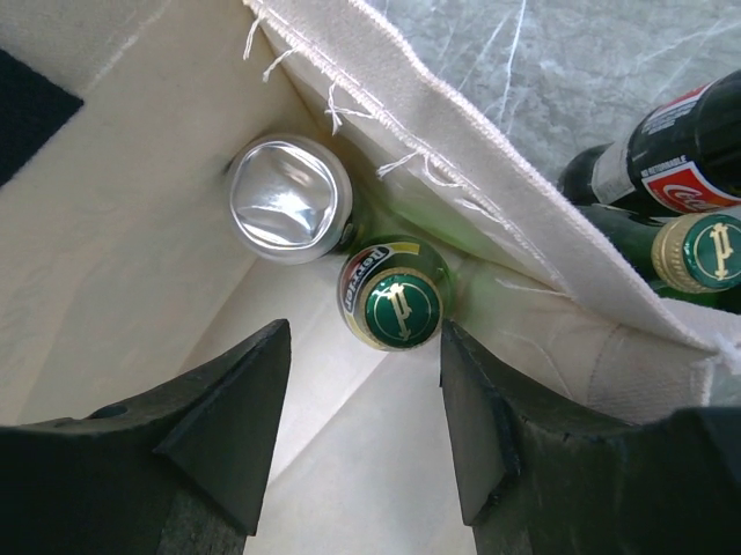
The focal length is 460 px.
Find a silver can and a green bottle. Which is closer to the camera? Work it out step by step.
Silver can: at (292, 190), depth ≈ 18.8 cm
Green bottle: at (395, 291), depth ≈ 14.9 cm
Depths: 14.9 < 18.8
Closer: green bottle
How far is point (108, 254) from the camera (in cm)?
17.5
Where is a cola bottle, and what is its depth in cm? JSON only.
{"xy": [677, 164], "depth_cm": 20.0}
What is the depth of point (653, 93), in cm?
33.5
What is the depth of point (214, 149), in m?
0.181
